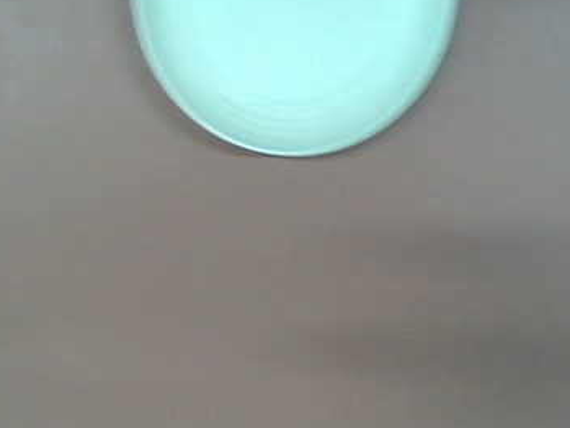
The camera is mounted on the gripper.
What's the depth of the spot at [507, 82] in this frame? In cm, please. Close to 50.6 centimeters.
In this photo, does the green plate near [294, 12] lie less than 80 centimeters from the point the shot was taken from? Yes.
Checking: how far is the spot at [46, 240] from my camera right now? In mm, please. It's 507 millimeters away.
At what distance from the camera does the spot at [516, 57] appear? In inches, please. Roughly 19.8 inches from the viewpoint.
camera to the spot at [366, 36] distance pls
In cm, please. The camera is 49.3 centimeters from the spot at [366, 36].
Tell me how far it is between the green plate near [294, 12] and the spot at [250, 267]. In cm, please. Close to 19.9 centimeters.
